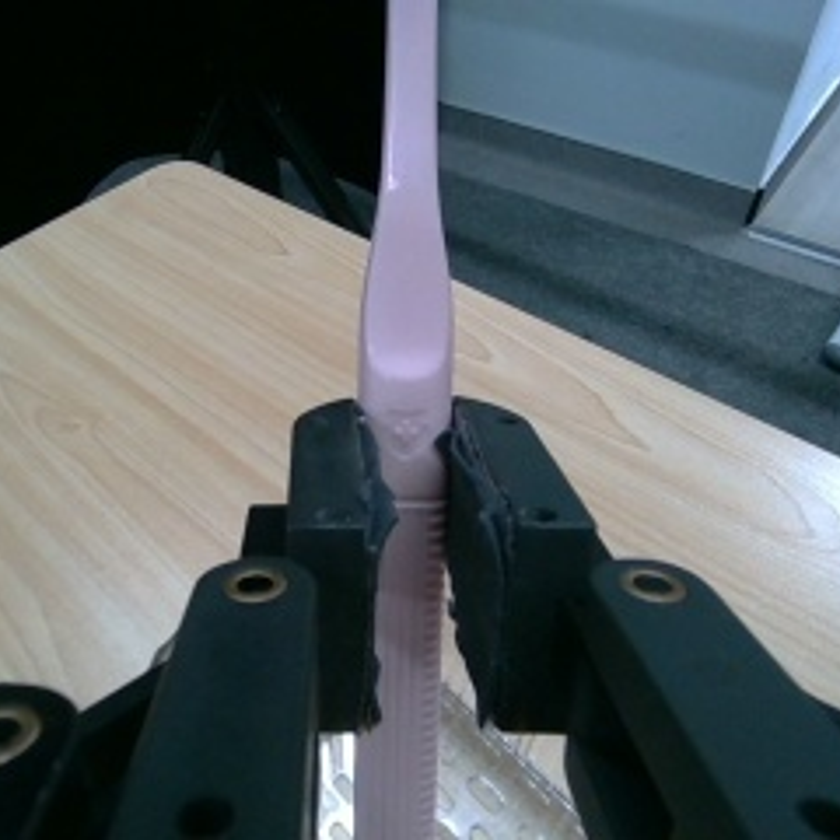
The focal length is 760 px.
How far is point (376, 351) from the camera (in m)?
0.099
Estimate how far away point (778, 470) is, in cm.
32.1
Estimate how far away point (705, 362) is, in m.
1.181
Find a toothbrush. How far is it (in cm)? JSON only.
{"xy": [407, 281], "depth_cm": 10.1}
